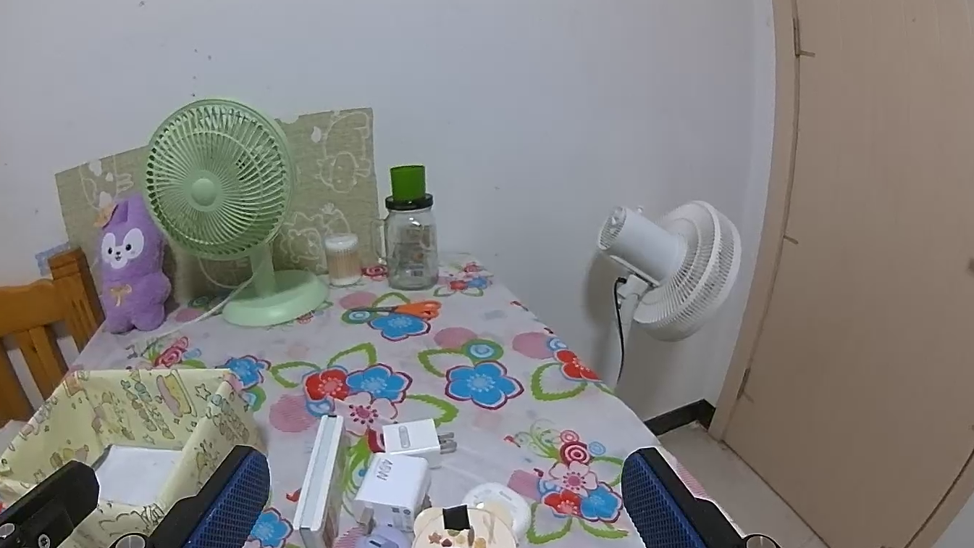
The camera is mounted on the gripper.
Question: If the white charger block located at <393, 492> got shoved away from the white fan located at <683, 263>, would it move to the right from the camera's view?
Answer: no

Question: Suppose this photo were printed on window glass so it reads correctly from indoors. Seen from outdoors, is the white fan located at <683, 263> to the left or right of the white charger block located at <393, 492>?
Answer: left

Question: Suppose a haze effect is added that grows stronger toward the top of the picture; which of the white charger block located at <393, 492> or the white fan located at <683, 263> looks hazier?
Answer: the white fan

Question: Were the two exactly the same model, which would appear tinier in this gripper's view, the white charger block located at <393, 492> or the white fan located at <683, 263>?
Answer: the white fan

